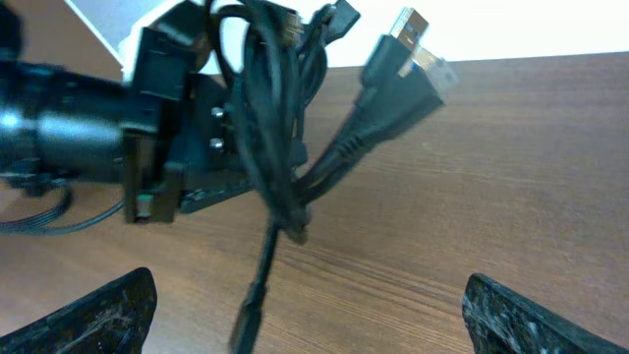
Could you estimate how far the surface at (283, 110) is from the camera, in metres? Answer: Roughly 0.125 m
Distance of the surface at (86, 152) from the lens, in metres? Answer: Roughly 0.142 m
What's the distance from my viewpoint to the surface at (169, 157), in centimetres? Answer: Roughly 15.0 cm
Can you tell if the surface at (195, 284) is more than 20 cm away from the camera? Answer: Yes
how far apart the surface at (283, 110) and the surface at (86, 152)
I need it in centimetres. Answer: Roughly 9.3 cm
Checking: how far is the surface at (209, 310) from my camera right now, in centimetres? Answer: Roughly 40.9 cm
